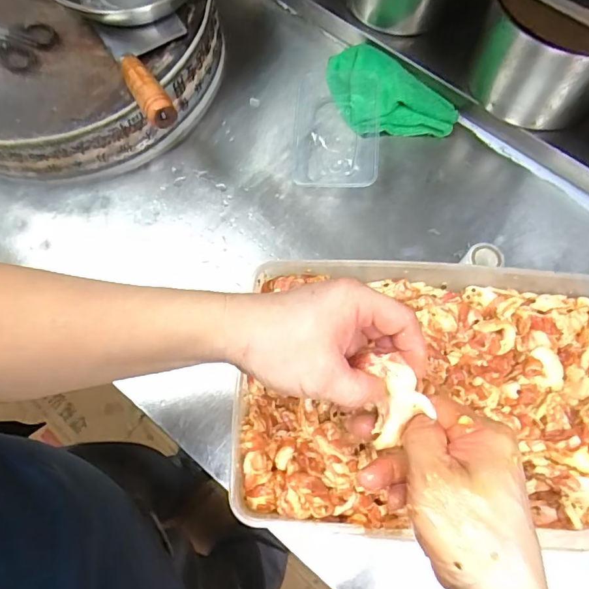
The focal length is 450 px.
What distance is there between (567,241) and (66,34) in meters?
0.675

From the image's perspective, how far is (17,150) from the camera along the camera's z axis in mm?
533

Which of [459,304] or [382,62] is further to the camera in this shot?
[382,62]

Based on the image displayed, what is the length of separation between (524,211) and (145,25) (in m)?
0.527

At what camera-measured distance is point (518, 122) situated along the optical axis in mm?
582

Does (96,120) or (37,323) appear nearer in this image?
(37,323)

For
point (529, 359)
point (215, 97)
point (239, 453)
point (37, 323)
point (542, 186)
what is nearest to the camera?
point (37, 323)

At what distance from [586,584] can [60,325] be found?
536 millimetres

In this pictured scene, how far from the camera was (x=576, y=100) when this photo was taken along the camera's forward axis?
52.2 centimetres

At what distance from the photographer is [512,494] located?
9.46 inches

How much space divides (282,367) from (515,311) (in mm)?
306

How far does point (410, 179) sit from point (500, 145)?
0.131m

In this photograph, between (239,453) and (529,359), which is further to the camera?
(529,359)

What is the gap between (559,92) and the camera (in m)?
0.512

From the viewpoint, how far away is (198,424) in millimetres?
495

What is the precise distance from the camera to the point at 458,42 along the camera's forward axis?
0.580m

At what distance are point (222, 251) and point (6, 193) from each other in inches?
11.86

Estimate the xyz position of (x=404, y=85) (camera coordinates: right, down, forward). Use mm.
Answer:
(147, -277, 598)

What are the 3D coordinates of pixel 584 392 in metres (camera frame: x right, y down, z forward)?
(0.276, 0.093, 0.427)

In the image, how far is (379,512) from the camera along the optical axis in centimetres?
38.5

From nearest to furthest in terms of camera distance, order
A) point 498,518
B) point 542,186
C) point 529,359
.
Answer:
1. point 498,518
2. point 529,359
3. point 542,186

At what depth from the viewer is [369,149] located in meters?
0.599

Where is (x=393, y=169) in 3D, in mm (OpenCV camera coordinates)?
(130, -164, 589)
